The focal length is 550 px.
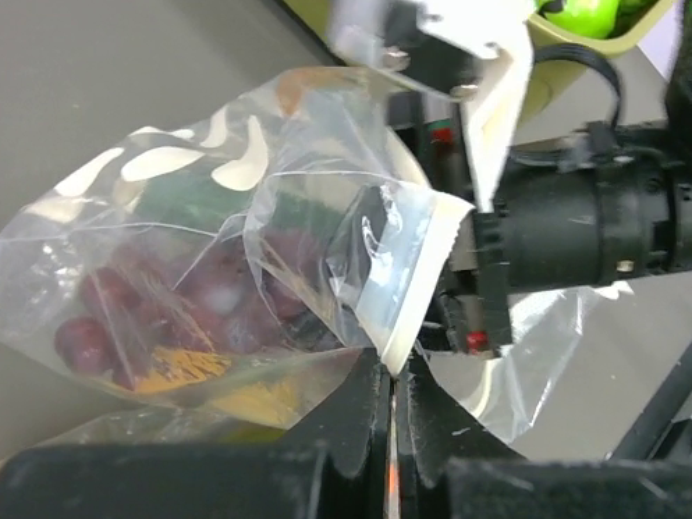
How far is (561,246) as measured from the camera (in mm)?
178

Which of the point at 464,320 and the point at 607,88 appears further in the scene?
the point at 607,88

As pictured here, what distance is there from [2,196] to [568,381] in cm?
41.6

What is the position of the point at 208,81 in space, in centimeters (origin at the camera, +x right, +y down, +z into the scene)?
(-10.2, -13.3, 41.9)

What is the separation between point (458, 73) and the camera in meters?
0.136

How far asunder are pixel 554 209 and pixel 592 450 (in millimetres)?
312

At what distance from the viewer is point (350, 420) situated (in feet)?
0.294

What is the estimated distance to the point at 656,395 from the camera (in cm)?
45.5

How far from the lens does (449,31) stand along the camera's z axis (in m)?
0.128

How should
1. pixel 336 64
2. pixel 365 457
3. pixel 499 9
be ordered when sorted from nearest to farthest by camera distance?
pixel 365 457
pixel 499 9
pixel 336 64

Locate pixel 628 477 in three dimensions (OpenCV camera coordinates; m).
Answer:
(0.017, 0.013, 0.031)

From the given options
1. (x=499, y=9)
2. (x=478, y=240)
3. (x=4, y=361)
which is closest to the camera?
(x=499, y=9)

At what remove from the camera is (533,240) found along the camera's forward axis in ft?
0.586

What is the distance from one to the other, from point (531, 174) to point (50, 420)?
0.909 feet

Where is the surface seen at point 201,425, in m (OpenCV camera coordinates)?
(-0.083, 0.095, 0.315)

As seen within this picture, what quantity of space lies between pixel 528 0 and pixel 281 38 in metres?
0.358

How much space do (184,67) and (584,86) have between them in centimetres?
41.5

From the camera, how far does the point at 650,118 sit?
1.980 ft

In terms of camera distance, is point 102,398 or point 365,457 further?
point 102,398

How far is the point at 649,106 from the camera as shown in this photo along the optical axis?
613mm

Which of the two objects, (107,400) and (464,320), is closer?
(464,320)

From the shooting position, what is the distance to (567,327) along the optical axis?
441 millimetres

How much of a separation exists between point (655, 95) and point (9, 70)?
643 millimetres
